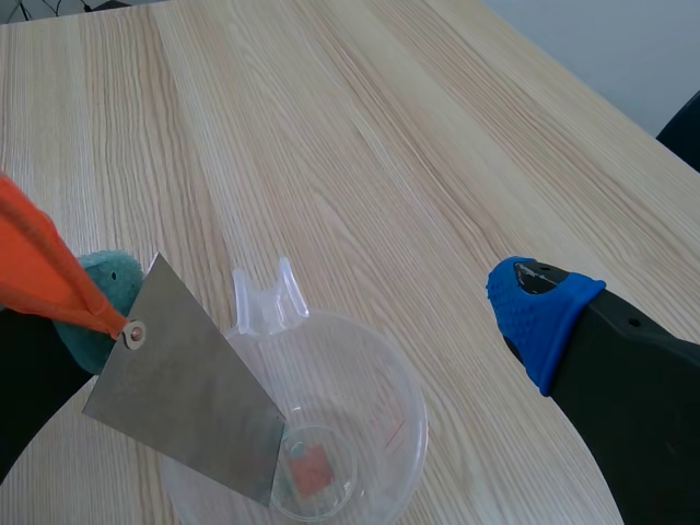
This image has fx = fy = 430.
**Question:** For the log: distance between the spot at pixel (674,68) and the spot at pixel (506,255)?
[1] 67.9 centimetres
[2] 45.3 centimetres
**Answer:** 1

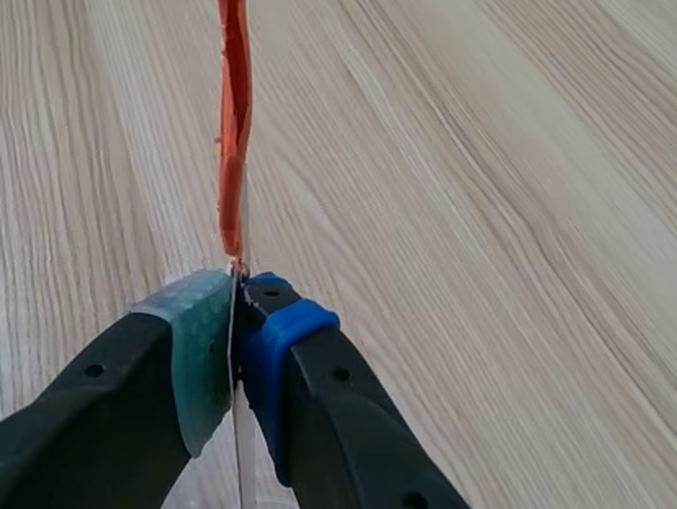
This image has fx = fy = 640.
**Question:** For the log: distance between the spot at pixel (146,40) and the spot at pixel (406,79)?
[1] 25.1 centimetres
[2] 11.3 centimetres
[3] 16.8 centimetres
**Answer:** 3

